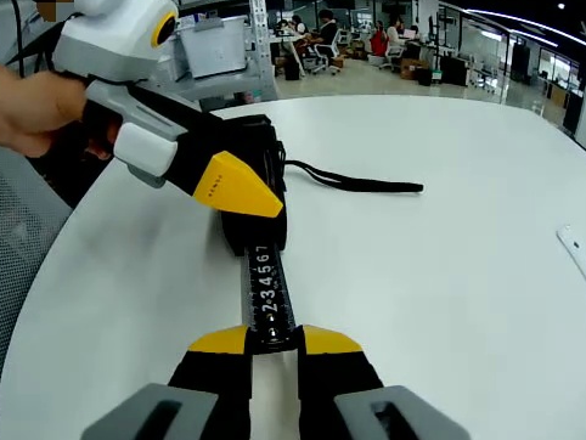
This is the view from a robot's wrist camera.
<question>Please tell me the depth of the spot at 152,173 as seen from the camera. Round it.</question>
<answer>The camera is 12 centimetres from the spot at 152,173.</answer>
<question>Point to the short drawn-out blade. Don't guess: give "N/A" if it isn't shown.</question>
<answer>264,286</answer>
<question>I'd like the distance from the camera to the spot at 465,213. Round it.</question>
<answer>Roughly 21 centimetres from the viewpoint.</answer>
